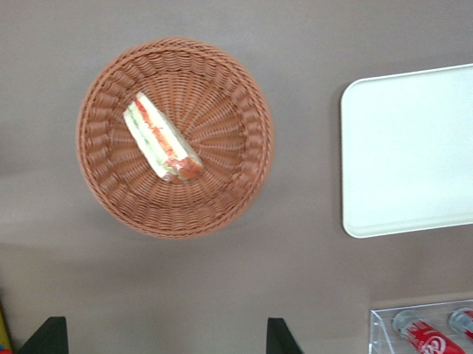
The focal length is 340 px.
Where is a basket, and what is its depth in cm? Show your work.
Pixel: (195, 83)
Endpoints: (175, 38), (175, 238)
Size in the image = 238 - 38 = 200 px
Actual size ~ 29.0 cm
Distance = focal length * actual size / size in the image = 340 * 29.0 / 200 = 49.3 cm
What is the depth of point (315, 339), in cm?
66.4
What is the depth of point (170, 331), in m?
0.654
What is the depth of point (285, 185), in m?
0.578
